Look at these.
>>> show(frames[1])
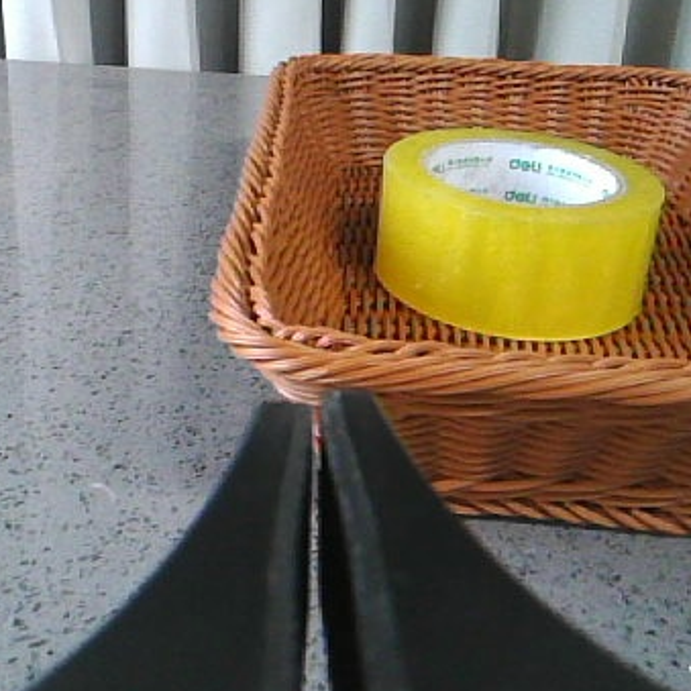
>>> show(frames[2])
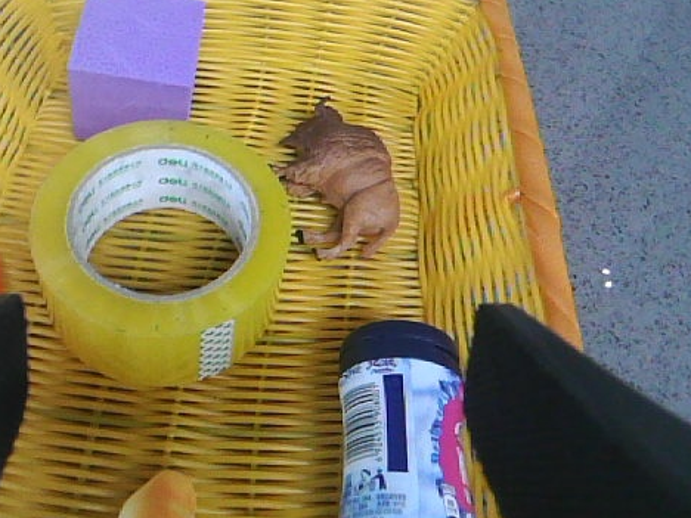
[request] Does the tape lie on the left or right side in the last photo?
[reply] left
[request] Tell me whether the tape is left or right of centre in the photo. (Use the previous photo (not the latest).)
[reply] right
